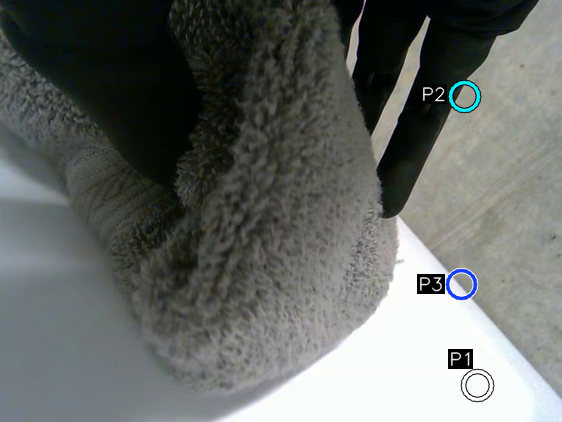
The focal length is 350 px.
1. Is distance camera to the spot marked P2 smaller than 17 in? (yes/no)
No.
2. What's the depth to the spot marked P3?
Roughly 22.9 in from the viewpoint.
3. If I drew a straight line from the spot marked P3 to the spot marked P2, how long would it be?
Estimated: 13.1 in.
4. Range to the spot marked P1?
Roughly 10.3 in.
